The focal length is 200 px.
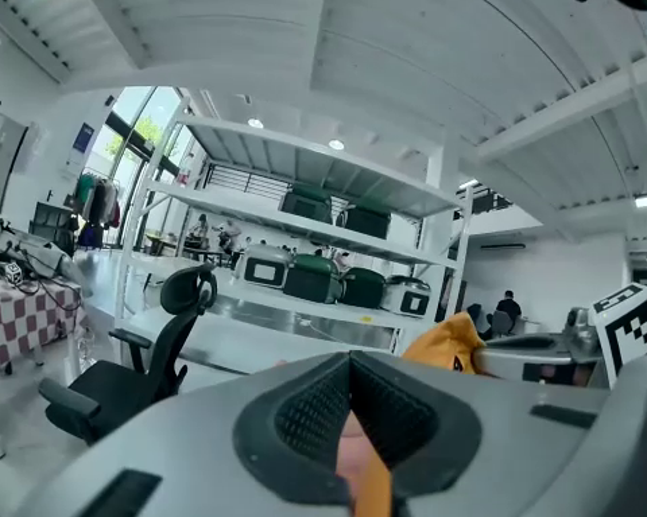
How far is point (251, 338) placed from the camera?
1291 mm

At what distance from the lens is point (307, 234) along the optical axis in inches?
57.97

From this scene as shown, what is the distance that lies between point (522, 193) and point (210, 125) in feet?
10.842

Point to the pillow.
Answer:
(449,342)

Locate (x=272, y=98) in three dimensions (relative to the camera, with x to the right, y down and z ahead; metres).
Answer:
(-0.490, -1.440, 1.526)

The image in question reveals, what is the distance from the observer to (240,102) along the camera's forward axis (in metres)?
4.433

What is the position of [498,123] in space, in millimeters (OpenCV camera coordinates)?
(1573, -1228, 1228)

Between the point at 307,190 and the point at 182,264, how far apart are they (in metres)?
0.943

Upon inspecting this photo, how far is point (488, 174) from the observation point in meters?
1.742

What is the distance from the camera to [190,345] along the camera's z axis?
37.42 inches

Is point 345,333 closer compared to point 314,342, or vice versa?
point 314,342

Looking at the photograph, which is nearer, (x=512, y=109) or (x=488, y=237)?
(x=512, y=109)

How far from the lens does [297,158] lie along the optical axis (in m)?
1.183

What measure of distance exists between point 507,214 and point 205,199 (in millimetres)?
4316

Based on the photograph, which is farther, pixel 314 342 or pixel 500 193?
pixel 500 193

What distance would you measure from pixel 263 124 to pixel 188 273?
626.6 centimetres

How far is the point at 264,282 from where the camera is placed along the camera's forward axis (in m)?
1.203

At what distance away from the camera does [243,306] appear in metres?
3.531
